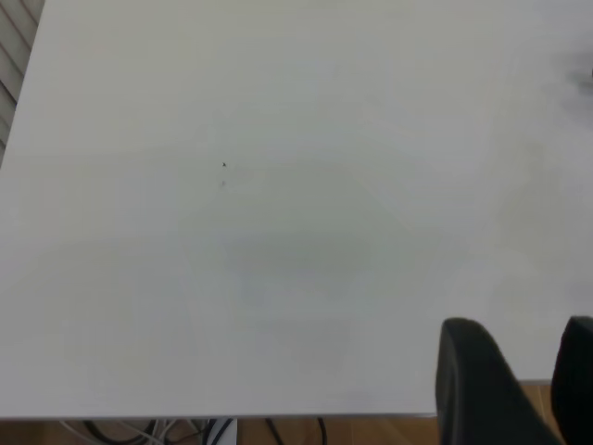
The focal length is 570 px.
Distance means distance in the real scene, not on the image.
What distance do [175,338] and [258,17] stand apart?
1.203ft

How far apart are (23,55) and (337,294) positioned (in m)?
0.434

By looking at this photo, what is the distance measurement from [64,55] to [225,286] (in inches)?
12.76

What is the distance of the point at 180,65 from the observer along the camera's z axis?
0.606m

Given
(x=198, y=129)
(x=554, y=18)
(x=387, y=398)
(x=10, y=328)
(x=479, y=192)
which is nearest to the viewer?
(x=387, y=398)

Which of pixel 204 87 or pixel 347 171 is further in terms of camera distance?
pixel 204 87

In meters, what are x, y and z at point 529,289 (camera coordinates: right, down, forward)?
(0.194, 0.052, 0.489)

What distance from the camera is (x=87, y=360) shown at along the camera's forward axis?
0.473 metres

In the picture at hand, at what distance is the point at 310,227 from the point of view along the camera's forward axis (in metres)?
0.520

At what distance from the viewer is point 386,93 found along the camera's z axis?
1.917ft

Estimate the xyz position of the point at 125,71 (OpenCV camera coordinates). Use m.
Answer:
(-0.187, -0.166, 0.604)

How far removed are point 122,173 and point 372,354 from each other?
0.291 m

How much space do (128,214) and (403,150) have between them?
269 mm

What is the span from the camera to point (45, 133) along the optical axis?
0.571m

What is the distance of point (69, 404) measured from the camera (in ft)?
1.502

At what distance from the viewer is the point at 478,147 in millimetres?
553

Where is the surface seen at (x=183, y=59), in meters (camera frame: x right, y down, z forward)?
(-0.127, -0.181, 0.609)

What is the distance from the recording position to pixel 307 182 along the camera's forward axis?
0.541 metres

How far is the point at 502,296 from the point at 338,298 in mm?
140

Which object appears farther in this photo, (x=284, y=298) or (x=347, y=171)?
(x=347, y=171)

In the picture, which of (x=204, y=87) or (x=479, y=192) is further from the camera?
(x=204, y=87)

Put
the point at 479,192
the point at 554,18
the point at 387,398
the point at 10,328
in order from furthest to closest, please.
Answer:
the point at 554,18 → the point at 479,192 → the point at 10,328 → the point at 387,398

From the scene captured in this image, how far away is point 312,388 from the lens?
458 millimetres
